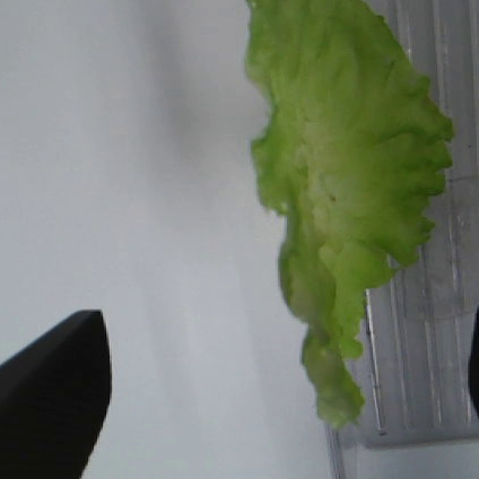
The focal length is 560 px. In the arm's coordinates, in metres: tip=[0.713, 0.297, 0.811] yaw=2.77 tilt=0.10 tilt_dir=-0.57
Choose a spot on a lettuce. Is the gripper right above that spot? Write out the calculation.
Lettuce: pixel (351, 157)
Where the gripper would land: (306, 213)
Gap right in the image ≈ 0.014 m
Gap up in the image ≈ 0.027 m
Image right, in the arm's axes = (cos(yaw), sin(yaw)) = (cos(2.77), sin(2.77)) = (-0.932, 0.363)
Image up, in the arm's axes = (-sin(yaw), cos(yaw)) = (-0.363, -0.932)
Move = gap right × image right + gap up × image up = 0.014 × (-0.932, 0.363) + 0.027 × (-0.363, -0.932) = (-0.023, -0.020) m
New position = tip + move = (0.713, 0.297) + (-0.023, -0.020) = (0.690, 0.277) m
Distance to move = √((-0.023)² + (-0.020)²) = 0.030 m
Lined up (within 0.02 m)? 0.030 ≥ 0.02, so no
